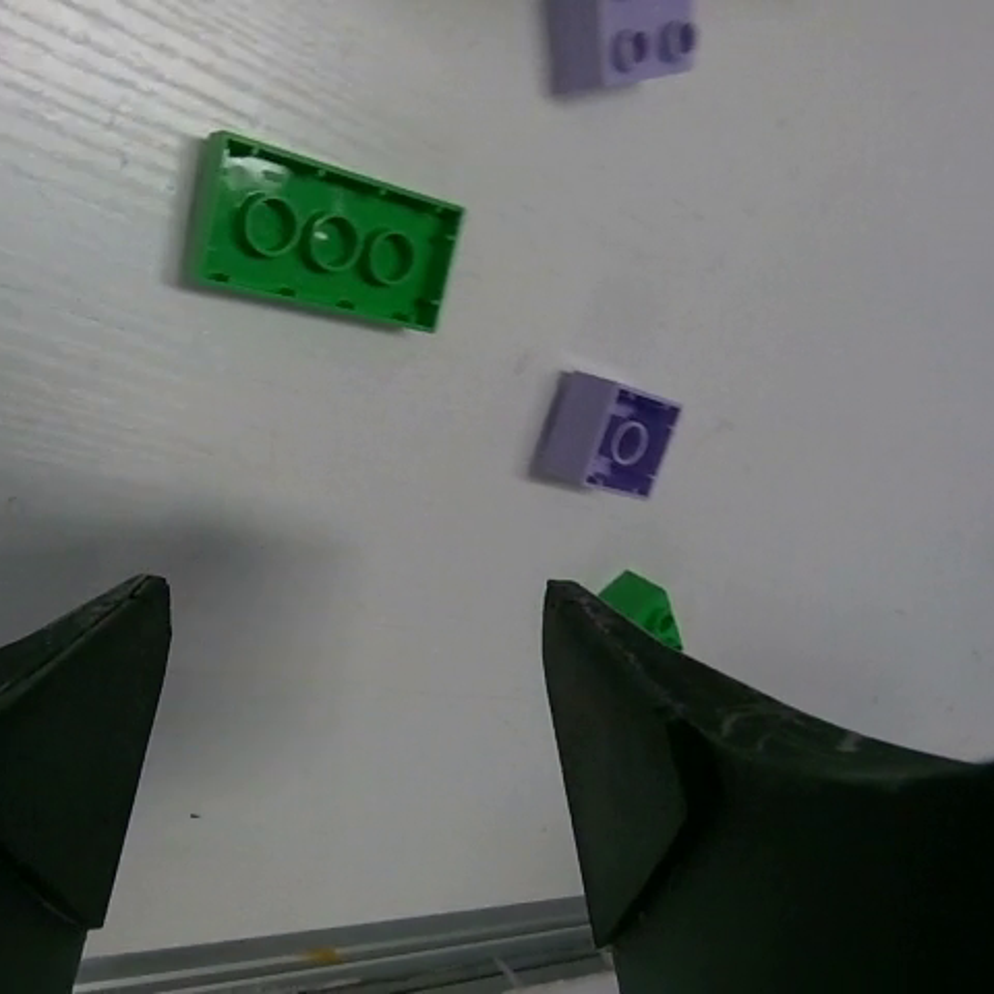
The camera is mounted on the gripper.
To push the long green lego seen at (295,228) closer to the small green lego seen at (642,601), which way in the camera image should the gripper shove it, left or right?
Right
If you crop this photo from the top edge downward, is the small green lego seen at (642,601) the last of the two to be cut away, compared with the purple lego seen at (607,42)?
Yes
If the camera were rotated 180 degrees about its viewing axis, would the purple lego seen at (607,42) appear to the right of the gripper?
No
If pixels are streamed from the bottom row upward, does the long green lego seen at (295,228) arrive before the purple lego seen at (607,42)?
Yes
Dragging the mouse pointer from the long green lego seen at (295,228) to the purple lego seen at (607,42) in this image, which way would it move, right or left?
Right
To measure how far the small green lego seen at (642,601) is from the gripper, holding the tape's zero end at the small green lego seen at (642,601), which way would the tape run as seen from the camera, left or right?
Left
